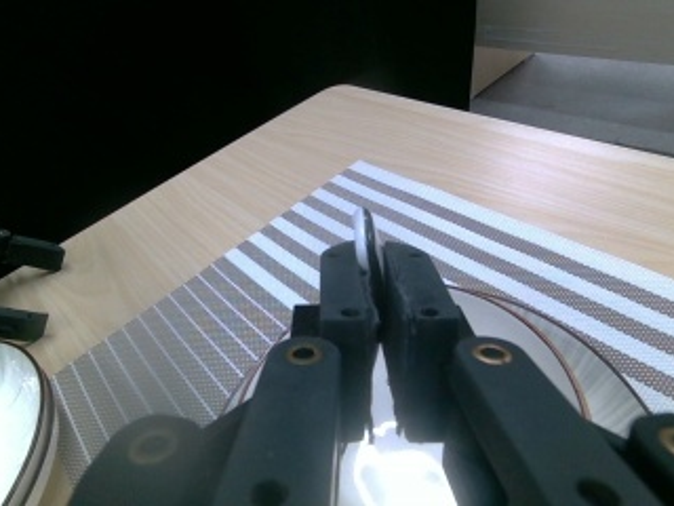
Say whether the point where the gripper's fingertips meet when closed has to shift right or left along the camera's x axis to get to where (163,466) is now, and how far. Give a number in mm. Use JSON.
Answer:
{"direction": "left", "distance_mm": 27}

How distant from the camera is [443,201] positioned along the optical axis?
345 millimetres

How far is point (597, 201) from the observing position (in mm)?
309

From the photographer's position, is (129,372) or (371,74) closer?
(129,372)

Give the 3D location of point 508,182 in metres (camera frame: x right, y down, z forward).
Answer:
(0.129, -0.053, 0.345)

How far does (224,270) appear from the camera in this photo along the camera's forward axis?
0.34 m

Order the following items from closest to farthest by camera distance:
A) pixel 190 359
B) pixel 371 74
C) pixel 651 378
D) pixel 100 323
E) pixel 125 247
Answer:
pixel 651 378
pixel 190 359
pixel 100 323
pixel 125 247
pixel 371 74

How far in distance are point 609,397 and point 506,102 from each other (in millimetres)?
1787

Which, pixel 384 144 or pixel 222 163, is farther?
pixel 222 163

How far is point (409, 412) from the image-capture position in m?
0.08

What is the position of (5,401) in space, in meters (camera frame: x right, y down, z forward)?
(-0.196, 0.088, 0.266)

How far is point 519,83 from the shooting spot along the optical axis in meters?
1.85

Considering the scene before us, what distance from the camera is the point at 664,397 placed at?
0.21 m

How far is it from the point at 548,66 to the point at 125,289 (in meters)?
2.04

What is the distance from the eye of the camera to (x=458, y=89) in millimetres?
1362

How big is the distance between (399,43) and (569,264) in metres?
1.22

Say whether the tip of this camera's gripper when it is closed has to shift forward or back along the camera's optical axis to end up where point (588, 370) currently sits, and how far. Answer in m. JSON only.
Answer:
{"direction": "forward", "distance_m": 0.082}

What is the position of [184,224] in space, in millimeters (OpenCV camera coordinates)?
(-134, -25, 401)

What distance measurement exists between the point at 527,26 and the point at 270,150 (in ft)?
4.37

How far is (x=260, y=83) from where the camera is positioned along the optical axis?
128.9cm

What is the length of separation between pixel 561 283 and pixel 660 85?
1.79m

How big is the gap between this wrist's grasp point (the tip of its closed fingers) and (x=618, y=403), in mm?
136

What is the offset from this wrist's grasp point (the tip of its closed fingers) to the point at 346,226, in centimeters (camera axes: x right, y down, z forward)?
(0.0, -2.6, 23.5)

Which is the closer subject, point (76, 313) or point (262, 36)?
point (76, 313)

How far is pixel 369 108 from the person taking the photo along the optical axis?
0.49m

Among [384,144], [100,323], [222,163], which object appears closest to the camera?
[100,323]

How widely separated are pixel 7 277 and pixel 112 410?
221 millimetres
